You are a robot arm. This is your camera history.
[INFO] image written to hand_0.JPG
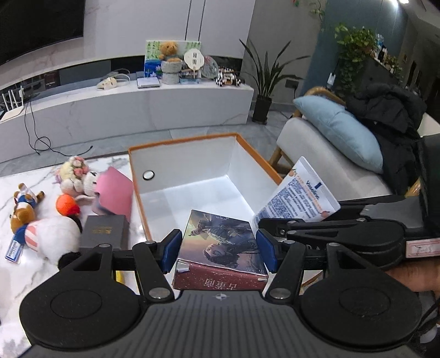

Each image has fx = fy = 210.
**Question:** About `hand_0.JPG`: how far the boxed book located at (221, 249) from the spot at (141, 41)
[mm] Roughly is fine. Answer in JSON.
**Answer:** {"result_mm": 1460}

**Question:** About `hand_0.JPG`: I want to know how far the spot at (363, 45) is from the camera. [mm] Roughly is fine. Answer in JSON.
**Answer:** {"result_mm": 1323}

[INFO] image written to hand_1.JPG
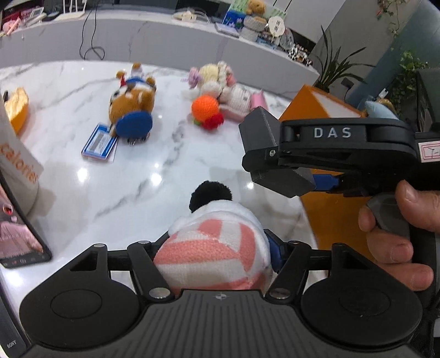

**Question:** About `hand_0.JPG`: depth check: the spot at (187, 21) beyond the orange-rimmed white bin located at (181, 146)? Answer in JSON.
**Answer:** {"result": true}

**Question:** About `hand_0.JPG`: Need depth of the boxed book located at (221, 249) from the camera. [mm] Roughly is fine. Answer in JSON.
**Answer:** {"result_mm": 123}

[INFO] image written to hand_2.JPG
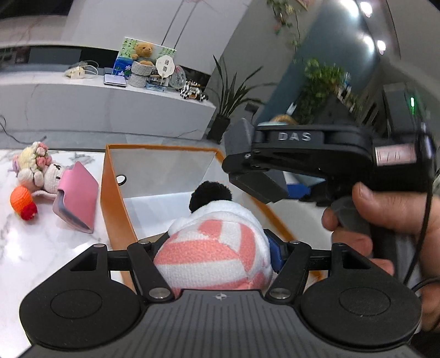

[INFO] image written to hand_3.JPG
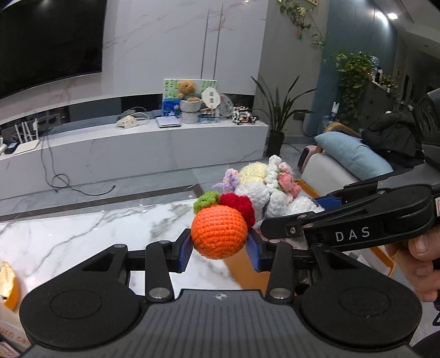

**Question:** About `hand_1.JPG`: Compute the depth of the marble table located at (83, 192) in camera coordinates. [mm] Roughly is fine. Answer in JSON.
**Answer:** {"result_mm": 195}

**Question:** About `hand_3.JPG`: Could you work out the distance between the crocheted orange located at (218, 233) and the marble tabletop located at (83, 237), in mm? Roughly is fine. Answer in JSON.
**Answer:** {"result_mm": 395}

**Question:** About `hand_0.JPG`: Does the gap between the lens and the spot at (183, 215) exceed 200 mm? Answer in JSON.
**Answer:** {"result": true}

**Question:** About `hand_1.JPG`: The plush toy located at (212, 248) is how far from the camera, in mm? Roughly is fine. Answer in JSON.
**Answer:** {"result_mm": 84}

